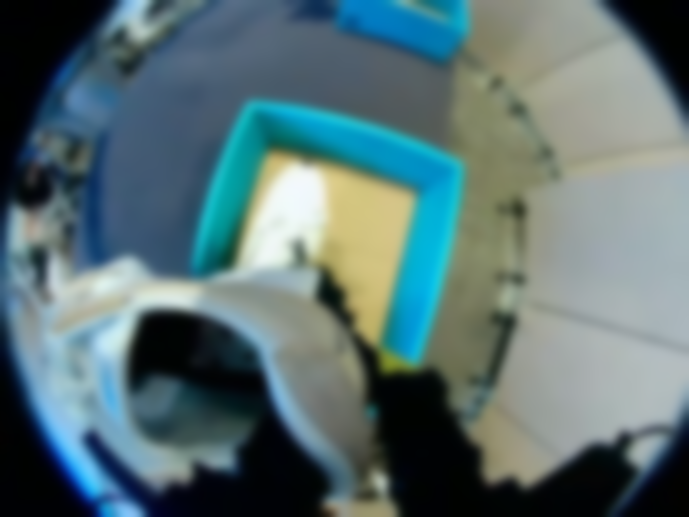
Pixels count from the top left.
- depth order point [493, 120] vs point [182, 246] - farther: Point [493, 120]
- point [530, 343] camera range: 1.14 metres
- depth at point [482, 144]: 1.28 metres
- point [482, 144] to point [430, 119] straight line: 1.26 metres
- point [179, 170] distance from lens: 0.32 metres
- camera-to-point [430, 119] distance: 0.40 metres
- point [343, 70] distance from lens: 0.36 metres
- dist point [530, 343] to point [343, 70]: 1.71 metres
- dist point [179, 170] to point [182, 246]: 0.15 metres
